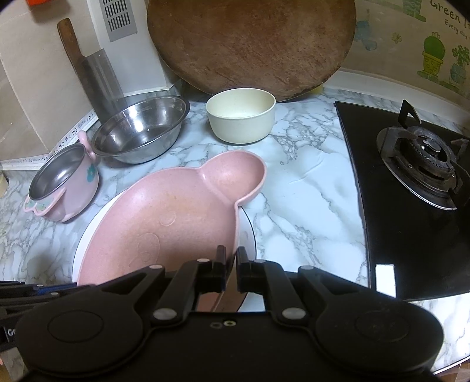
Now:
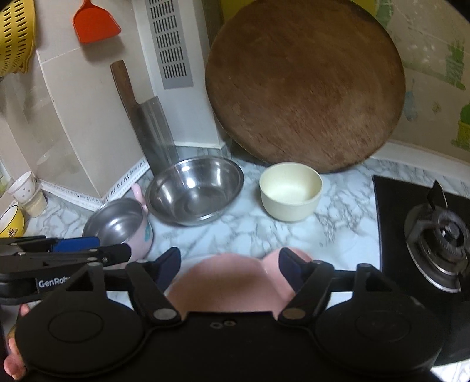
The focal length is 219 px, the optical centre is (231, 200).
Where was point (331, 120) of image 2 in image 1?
[279, 42]
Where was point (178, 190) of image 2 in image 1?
[127, 135]
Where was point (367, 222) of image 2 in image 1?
[333, 140]
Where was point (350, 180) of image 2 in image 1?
[310, 106]
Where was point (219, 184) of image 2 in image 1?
[166, 122]
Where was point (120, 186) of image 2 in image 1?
[68, 140]
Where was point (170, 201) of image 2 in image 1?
[119, 145]
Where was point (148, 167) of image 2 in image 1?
[97, 119]
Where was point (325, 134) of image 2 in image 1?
[275, 58]
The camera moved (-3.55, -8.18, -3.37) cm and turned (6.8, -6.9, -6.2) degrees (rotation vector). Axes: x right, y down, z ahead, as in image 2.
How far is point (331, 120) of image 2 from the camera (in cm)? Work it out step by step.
Match in image 1: (279, 42)
Lens distortion: too large to triangulate
Estimated depth ≈ 36.6 cm
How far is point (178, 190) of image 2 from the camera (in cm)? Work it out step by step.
Match in image 1: (127, 135)
Lens distortion: too large to triangulate
Estimated depth ≈ 47.4 cm
